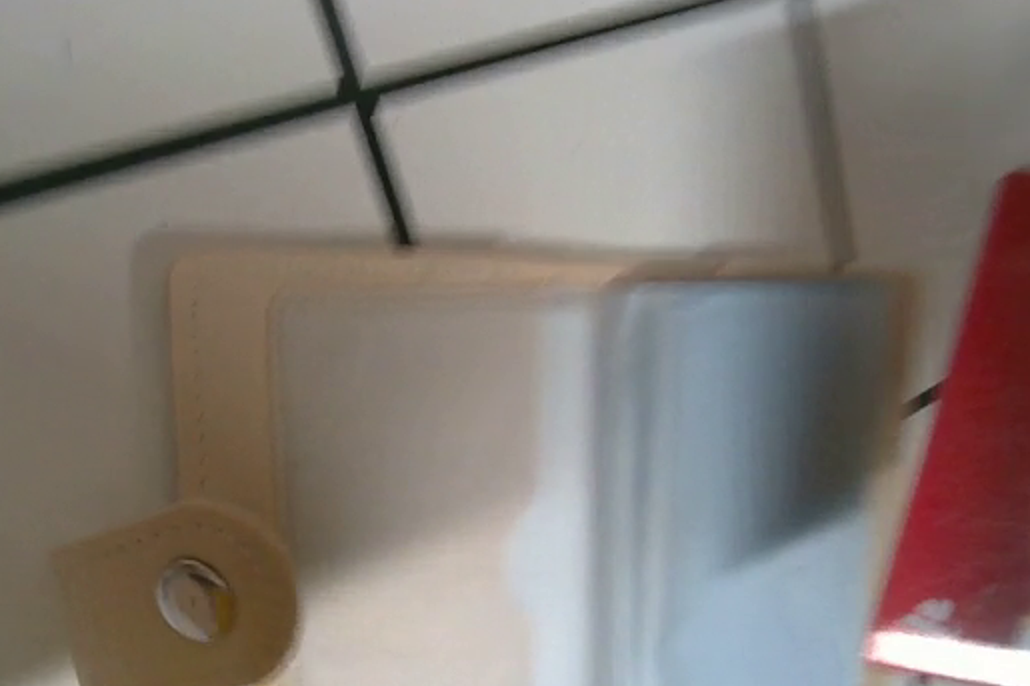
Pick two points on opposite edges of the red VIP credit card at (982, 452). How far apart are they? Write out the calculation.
True span ≈ 7.0 cm
Endpoints: (982, 257), (982, 683)
Apparent span = 683 - 257 = 426 px
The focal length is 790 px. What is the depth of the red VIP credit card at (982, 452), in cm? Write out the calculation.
Depth = focal length * true span / apparent span = 790 * 7.0 / 426 = 13.0 cm
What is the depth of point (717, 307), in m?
0.156
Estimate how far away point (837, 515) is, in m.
0.175
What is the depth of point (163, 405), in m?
0.112
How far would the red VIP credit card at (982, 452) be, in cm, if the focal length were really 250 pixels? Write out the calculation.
Depth = focal length * true span / apparent span = 250 * 7.0 / 426 = 4.1 cm
